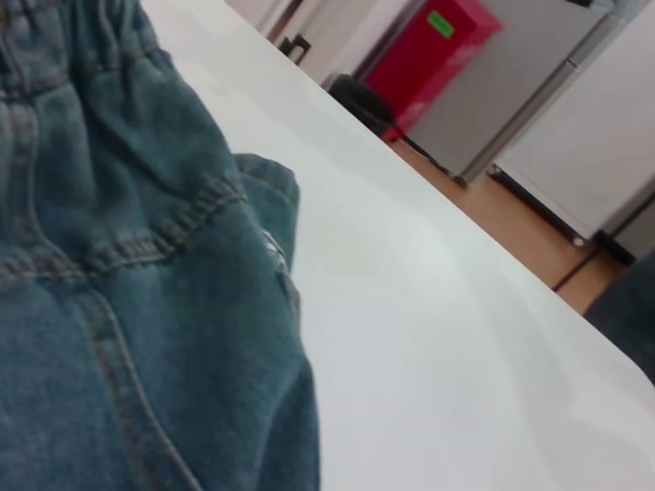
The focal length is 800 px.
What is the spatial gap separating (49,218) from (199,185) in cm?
6.0

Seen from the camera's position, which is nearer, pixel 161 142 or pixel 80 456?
pixel 80 456

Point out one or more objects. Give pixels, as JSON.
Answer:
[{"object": "white cabinet", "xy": [624, 110]}, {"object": "red bin", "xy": [432, 38]}, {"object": "worktop", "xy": [440, 345]}]

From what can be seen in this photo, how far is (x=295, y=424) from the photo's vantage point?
273 mm

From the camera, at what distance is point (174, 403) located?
261mm

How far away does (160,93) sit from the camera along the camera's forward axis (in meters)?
0.323

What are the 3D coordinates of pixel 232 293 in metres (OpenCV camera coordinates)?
(-0.035, 0.018, 0.295)

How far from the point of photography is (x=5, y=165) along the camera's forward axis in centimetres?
28.9

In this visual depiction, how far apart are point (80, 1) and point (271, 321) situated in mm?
141

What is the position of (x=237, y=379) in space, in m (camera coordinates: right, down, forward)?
(-0.030, 0.045, 0.271)

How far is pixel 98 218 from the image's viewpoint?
11.88 inches

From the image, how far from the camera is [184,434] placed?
0.832ft

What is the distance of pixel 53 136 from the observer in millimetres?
296

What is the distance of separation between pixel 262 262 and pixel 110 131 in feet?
0.265

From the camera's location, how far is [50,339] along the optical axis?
254 mm

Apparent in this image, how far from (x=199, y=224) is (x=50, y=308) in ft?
0.234
